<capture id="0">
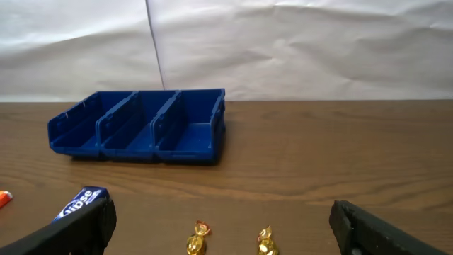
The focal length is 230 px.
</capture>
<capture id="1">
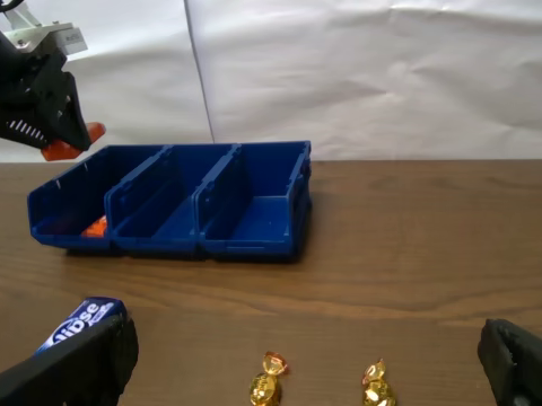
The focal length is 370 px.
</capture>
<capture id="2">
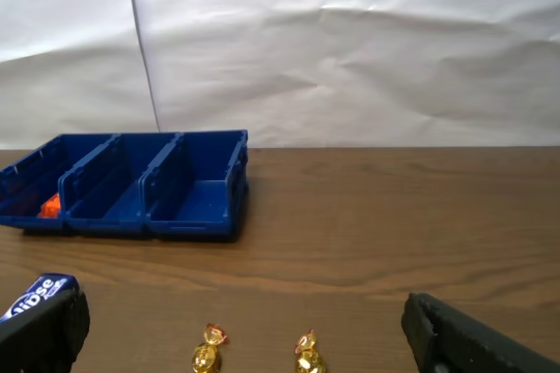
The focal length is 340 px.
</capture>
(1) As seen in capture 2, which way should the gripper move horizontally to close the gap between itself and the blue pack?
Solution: Left
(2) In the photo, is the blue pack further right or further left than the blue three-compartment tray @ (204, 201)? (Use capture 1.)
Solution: Left
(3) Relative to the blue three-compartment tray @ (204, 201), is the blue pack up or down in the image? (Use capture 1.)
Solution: Down
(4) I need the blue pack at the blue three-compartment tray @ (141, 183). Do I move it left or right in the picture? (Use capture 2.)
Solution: Right
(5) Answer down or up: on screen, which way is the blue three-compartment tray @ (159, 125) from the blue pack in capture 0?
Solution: Up
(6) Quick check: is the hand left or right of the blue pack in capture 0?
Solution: Right
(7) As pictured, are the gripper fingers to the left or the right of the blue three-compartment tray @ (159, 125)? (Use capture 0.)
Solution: Right
